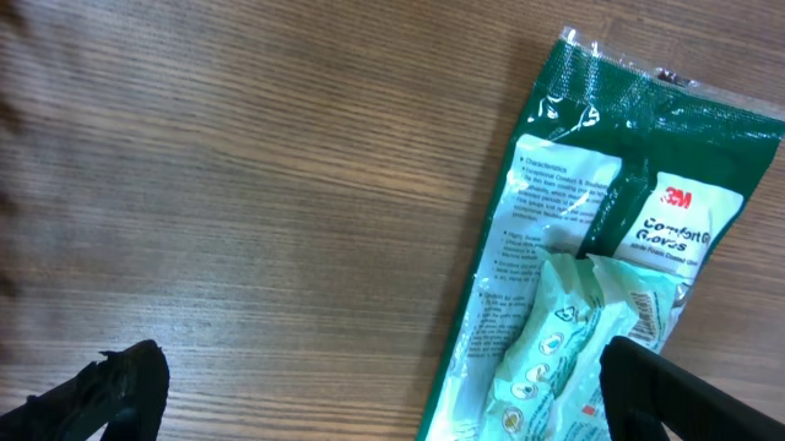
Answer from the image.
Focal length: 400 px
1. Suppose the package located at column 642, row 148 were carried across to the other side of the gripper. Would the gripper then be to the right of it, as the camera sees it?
yes
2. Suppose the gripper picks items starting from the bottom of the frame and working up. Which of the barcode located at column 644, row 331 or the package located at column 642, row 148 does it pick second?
the package
